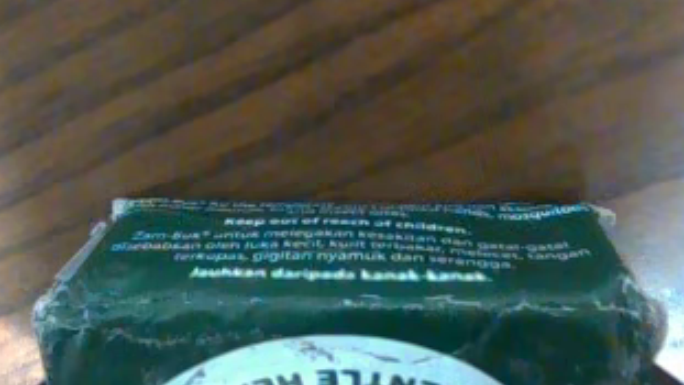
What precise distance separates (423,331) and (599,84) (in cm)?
3.8

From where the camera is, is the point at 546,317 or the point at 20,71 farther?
the point at 20,71

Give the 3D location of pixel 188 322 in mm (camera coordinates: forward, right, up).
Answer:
(68, -15, -12)

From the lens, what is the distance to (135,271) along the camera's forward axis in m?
0.073

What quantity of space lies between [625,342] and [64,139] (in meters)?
0.070

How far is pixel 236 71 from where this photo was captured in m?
0.086

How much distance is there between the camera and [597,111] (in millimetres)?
85

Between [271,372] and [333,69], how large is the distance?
36 mm

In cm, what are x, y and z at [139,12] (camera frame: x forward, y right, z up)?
(8.4, -2.4, 2.2)

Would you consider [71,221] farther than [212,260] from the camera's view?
Yes

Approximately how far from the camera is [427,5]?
0.081 m

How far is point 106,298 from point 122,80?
30mm

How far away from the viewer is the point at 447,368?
0.223ft

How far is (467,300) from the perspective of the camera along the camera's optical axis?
0.220 feet

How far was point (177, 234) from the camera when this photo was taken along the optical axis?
0.265 feet

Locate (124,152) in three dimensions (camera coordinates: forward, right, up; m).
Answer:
(0.091, -0.028, 0.005)

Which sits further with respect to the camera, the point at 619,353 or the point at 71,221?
the point at 71,221

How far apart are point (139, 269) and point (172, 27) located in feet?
0.098

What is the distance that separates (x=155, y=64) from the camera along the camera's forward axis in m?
0.086

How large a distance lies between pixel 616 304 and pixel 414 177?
0.099 feet

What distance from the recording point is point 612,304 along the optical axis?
0.068m
